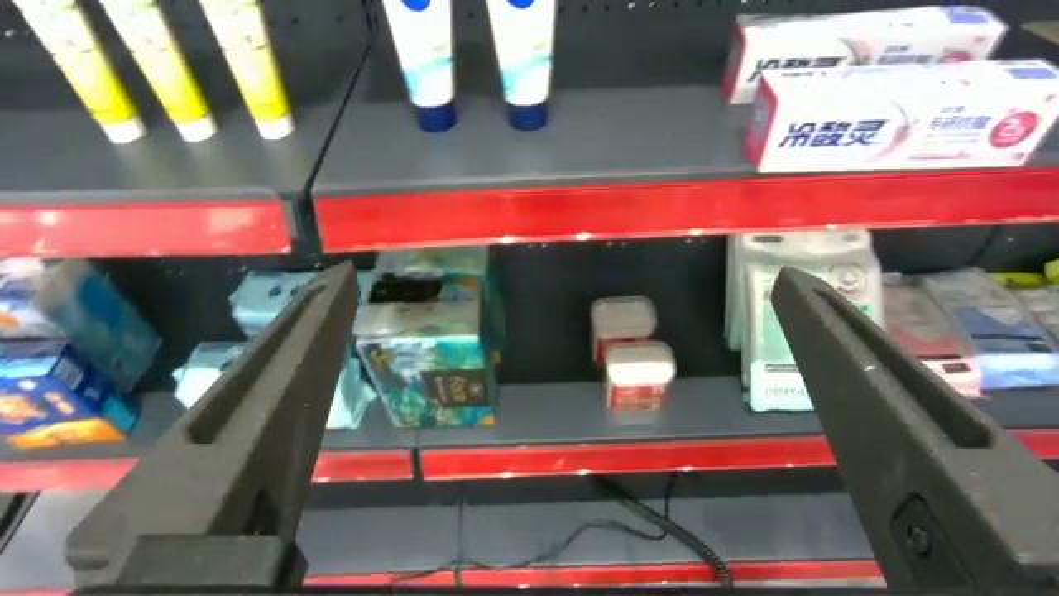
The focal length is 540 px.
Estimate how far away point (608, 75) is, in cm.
50.5
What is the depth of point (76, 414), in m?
0.65
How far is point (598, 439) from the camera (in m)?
0.67
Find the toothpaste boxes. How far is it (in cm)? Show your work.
Position in the image: (896, 115)
Opposite edges: (900, 65), (903, 169)
Apparent size = √((903 - 900)² + (169 - 65)²) = 104 px
True size ≈ 7.1 cm
Depth = focal length · true size / apparent size = 540 · 7.1 / 104 = 36.9 cm
